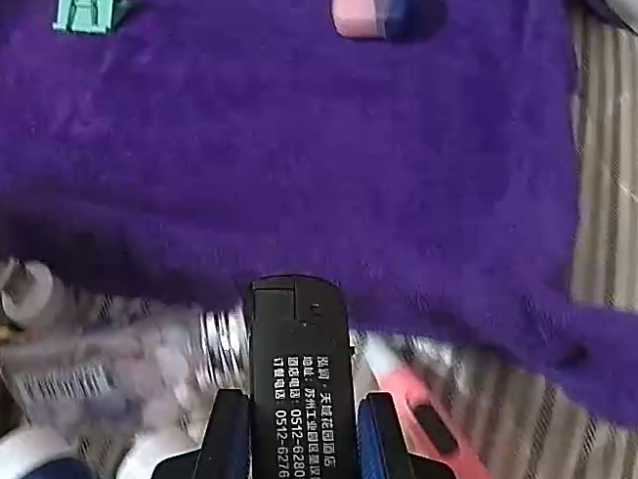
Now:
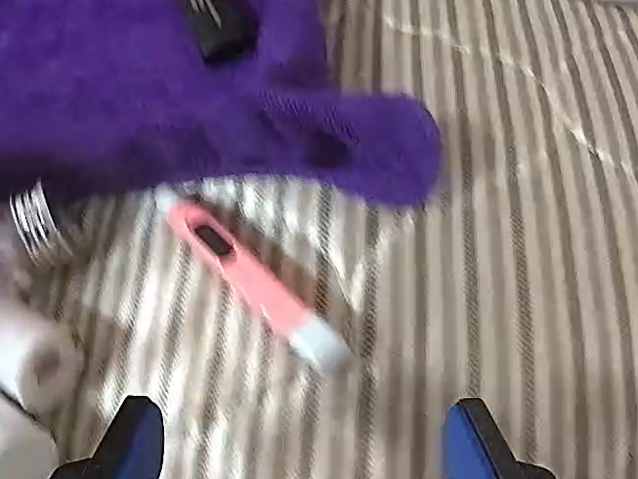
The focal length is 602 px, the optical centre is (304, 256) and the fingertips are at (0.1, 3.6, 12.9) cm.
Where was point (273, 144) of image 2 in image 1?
[527, 342]
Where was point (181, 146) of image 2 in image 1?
[418, 307]
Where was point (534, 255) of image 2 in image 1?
out of view
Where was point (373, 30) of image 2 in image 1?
[609, 193]
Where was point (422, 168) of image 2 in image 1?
out of view
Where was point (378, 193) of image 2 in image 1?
[606, 409]
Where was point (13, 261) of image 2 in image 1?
[180, 377]
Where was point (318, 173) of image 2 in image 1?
[551, 373]
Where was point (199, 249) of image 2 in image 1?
[422, 437]
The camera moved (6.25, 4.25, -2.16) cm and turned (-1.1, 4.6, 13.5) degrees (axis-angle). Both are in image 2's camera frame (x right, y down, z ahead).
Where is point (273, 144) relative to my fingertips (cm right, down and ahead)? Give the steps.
Match in image 1: (527, 342)
Lens distortion: large, but it has little effect on this depth
Corrected for the turn = (527, 342) rotated by (1.1, -4.6, -13.5) degrees = (486, 281)
Shift in x = 486 − 273 = 213 px
Pixels from centre = 486 − 304 = 182 px
Depth = (focal length × move right − pixels from centre × move ahead) / shift = (602 × 6.25 − 182 × (-2.16)) / 213 = (3762.5 − (-393.12)) / 213 = 4155.62 / 213 = 19.5 cm
Right of the camera = (x − centre x) × depth / focal length = (273 − 304) × 19.5 / 602 = -1.0 cm
Down from the camera = (y − centre y) × depth / focal length = (144 − 256) × 19.5 / 602 = -3.6 cm
From the fingertips = (right, down, depth) − fingertips = (-1.0, -3.6, 19.5) − (0.1, 3.6, 12.9) = (-1.1, -7.2, 6.6) cm
Would the fingertips close on that exact spot? no
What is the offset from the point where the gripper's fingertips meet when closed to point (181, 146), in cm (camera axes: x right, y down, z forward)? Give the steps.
Match in image 1: (418, 307)
Lens distortion: small
Corrected for the turn = (418, 307) rotated by (1.1, -4.6, -13.5) degrees = (376, 273)
Shift in x = 376 − 181 = 195 px
Pixels from centre = 376 − 304 = 72 px
Depth = (focal length × move right − pixels from centre × move ahead) / shift = (602 × 6.25 − 72 × (-2.16)) / 195 = (3762.5 − (-155.52)) / 195 = 3918.02 / 195 = 20.1 cm
Right of the camera ≈ -4.2 cm
Down from the camera ≈ -3.8 cm
From the fingertips = (right, down, depth) − fingertips = (-4.2, -3.8, 20.1) − (0.1, 3.6, 12.9) = (-4.3, -7.4, 7.2) cm
Would the fingertips close on that exact spot? no
